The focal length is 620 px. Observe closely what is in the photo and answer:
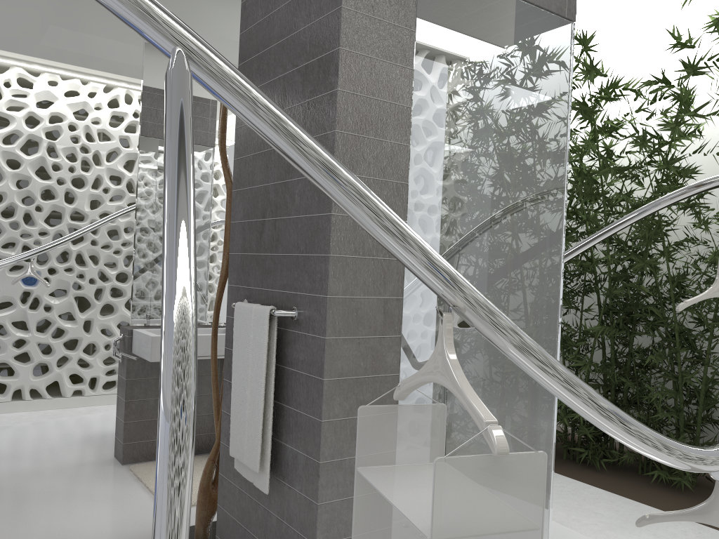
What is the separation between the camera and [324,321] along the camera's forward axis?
2.01m

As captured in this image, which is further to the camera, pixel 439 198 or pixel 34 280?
pixel 34 280

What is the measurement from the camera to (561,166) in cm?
266

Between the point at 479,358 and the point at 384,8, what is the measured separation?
1315 millimetres

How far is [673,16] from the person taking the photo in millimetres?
5337

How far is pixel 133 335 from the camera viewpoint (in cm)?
386

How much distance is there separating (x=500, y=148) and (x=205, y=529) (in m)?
2.16

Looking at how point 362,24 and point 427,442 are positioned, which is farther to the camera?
point 362,24

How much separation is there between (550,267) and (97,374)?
4866 millimetres

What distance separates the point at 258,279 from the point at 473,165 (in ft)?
3.05

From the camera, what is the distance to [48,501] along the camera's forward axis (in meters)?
3.25

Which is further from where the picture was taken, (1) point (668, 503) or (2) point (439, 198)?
(1) point (668, 503)

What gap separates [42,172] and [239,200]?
202 inches

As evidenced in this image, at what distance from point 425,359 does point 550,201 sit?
0.91 m

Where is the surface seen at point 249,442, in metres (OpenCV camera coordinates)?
(-0.39, 0.62, 2.22)

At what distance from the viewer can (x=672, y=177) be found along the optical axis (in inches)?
181

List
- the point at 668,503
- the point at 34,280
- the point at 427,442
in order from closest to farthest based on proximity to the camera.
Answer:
the point at 427,442
the point at 668,503
the point at 34,280

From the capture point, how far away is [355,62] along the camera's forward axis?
80.1 inches

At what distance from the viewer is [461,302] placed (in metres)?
1.14

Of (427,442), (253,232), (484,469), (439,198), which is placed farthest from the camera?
(253,232)

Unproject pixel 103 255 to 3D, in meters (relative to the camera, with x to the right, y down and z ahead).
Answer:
(-2.48, -0.13, 6.03)

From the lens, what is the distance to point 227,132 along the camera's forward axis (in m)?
4.35

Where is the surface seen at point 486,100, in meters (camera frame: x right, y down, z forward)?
(0.49, -0.65, 2.39)
